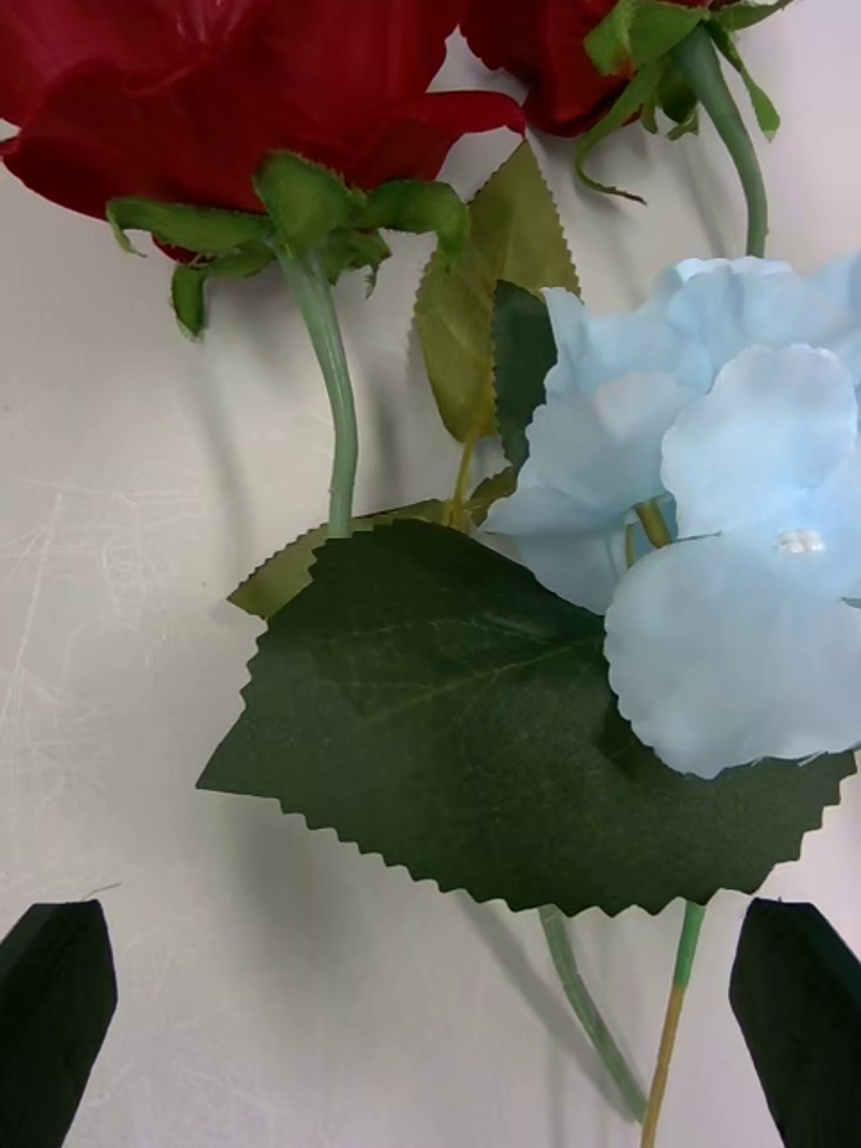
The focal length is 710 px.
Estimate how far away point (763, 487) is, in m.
0.103
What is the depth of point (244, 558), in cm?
16.5
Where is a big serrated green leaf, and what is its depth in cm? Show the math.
Pixel: (485, 720)
Edge pixels: (263, 633), (793, 858)
Apparent size = sqrt((793 - 263)^2 + (858 - 633)^2) = 576 px
Real size: about 8.5 cm
Depth = focal length * real size / apparent size = 710 * 8.5 / 576 = 10.5 cm
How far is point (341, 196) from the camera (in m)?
0.109
